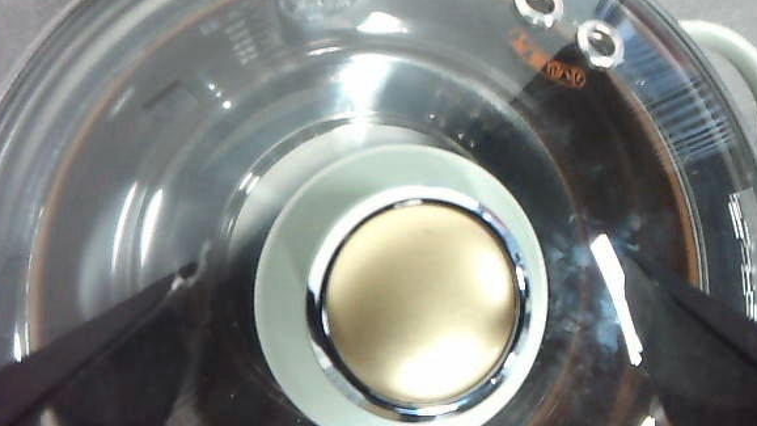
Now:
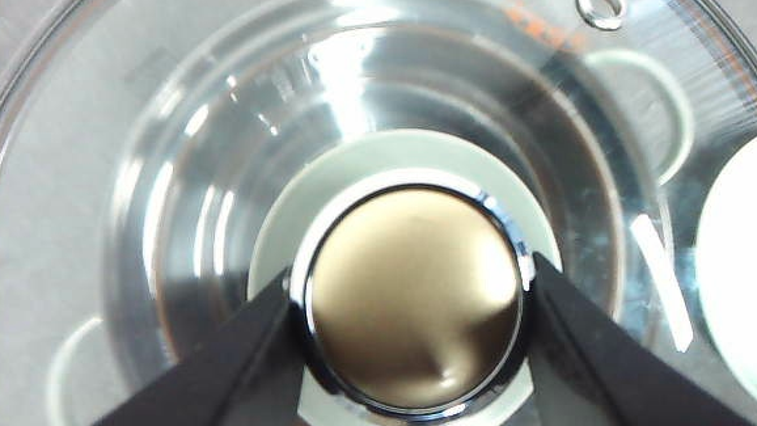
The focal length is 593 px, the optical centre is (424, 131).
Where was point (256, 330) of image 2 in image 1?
on the gripper
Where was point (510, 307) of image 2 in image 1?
moved
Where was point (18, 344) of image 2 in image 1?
out of view
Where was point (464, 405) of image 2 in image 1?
moved
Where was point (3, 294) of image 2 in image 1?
out of view
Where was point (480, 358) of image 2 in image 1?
moved
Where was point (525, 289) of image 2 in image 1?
moved
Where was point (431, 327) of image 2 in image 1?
moved
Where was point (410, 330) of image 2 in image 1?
moved
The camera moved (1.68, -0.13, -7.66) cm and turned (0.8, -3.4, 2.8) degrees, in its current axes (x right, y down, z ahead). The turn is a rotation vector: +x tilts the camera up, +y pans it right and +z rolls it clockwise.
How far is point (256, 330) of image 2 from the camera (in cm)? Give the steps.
In image 1: it moves with the camera, so can't triangulate
Depth by eye ≈ 9.5 cm
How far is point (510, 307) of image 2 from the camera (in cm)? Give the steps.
In image 1: it moved, so can't triangulate
Depth by eye ≈ 10.6 cm
